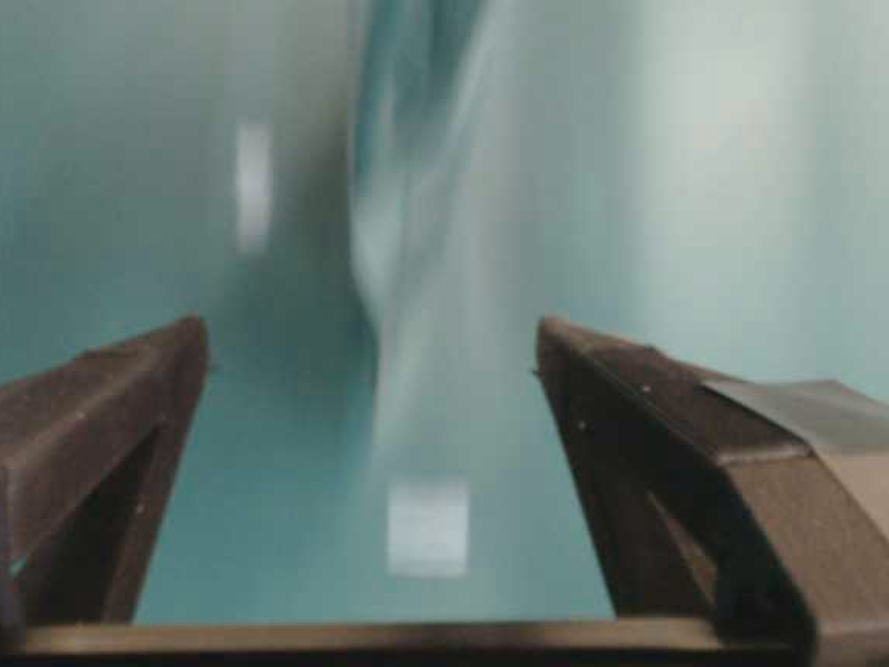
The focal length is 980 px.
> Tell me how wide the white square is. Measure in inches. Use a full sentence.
The breadth of the white square is about 0.7 inches.
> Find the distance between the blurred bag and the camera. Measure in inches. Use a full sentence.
The blurred bag lies at roughly 10.4 inches from the camera.
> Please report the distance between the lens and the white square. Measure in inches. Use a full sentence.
The z-distance from the camera to the white square is 8.7 inches.
